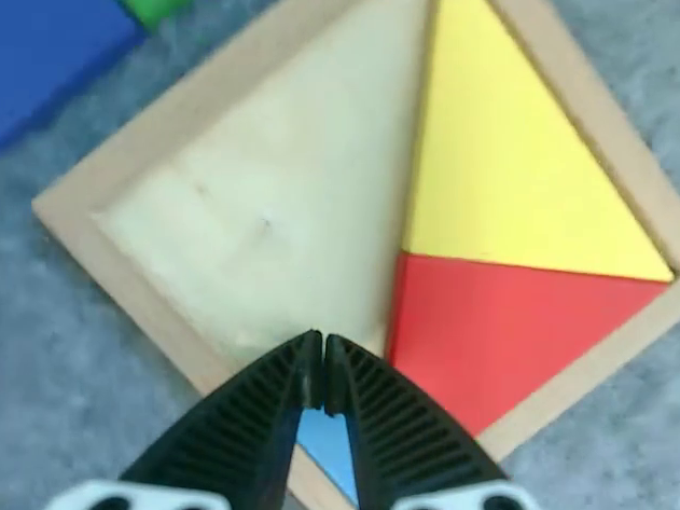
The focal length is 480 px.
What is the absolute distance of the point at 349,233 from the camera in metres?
0.119

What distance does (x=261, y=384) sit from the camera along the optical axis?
0.330 ft

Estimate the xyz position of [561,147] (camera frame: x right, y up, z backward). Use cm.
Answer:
(5.3, 2.6, -11.4)

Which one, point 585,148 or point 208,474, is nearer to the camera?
point 208,474

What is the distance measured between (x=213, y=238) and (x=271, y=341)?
0.095 ft

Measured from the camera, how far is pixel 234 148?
11.4cm

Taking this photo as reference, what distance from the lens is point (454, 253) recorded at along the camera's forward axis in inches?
4.55

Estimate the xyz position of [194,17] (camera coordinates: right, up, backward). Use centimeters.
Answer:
(-3.3, 5.4, -11.2)

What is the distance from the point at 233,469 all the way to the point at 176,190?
0.064 meters

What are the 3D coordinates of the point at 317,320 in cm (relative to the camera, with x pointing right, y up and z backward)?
(-0.6, -1.7, -12.2)

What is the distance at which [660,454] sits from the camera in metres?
0.135

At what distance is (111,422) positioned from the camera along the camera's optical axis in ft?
0.408

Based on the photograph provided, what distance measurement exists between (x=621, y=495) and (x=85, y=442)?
0.147 meters

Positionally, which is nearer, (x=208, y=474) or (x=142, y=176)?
(x=208, y=474)

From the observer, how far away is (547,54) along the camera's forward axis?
112mm

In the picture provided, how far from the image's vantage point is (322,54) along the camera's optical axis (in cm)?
11.1

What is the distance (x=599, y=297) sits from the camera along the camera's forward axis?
4.67 inches

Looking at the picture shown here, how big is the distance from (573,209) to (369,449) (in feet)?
0.245

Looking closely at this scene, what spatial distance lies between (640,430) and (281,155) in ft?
0.405

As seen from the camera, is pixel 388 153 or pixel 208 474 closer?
pixel 208 474

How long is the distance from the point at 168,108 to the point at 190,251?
0.033 metres
